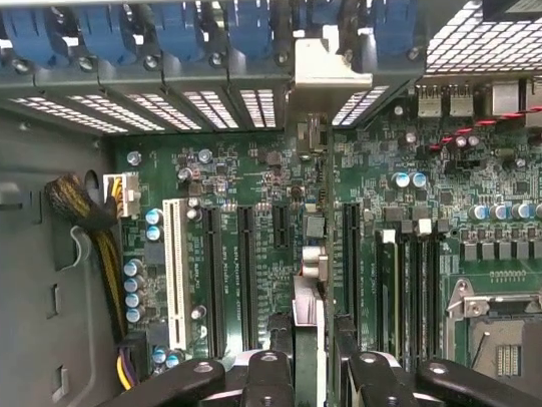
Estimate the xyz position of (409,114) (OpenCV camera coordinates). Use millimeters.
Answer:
(80, -51, 225)

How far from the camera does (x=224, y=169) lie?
0.768 feet

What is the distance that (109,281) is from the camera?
227 mm

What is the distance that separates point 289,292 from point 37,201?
0.138 m

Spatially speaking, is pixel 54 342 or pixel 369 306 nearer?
pixel 54 342

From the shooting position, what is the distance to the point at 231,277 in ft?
0.772

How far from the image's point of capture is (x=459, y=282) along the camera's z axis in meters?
0.230

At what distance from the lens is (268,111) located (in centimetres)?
18.0

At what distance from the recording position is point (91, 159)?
8.68 inches

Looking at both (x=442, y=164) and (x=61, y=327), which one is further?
(x=442, y=164)

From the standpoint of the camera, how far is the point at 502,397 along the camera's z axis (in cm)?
8.4

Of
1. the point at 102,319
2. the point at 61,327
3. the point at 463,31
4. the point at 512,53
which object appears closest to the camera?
the point at 463,31

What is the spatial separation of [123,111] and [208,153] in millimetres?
70

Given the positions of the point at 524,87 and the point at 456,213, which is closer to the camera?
the point at 524,87

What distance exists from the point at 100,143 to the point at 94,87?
4.23 inches

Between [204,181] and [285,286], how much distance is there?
0.078 metres

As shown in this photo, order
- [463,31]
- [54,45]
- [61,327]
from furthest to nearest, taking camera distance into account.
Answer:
1. [61,327]
2. [463,31]
3. [54,45]

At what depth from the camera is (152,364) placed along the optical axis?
9.29 inches

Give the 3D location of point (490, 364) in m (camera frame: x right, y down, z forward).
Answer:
(0.133, 0.098, 0.230)

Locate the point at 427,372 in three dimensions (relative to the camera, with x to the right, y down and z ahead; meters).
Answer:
(0.040, 0.043, 0.097)

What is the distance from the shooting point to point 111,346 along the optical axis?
23.6 cm

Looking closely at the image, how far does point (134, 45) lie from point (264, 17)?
0.132ft

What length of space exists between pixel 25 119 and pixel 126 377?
0.135 meters
